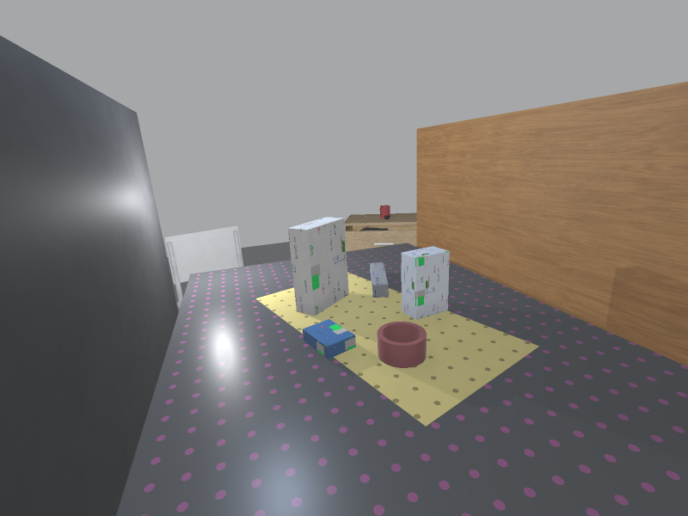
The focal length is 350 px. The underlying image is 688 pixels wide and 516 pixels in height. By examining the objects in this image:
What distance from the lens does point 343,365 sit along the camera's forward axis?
2.199 ft

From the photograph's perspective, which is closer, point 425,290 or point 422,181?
point 425,290

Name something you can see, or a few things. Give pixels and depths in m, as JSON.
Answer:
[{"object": "box", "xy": [425, 281], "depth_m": 0.818}]

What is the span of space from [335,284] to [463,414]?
496 millimetres

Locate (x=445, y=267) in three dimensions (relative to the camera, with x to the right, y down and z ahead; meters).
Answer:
(0.246, 0.024, 0.837)

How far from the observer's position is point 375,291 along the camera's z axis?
97.3 centimetres

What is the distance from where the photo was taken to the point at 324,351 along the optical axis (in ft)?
2.286

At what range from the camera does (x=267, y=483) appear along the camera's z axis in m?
0.436

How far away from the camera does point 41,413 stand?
0.410 meters

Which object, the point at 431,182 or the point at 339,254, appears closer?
the point at 339,254

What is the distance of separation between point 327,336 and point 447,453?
327 mm

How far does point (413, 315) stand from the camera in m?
0.841

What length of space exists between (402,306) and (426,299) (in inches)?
2.72

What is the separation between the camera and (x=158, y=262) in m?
1.115

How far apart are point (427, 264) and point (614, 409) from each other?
16.36 inches

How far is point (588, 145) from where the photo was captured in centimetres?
77.2

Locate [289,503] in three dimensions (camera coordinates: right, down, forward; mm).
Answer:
(-64, 290, 409)

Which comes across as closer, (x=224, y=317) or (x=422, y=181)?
(x=224, y=317)
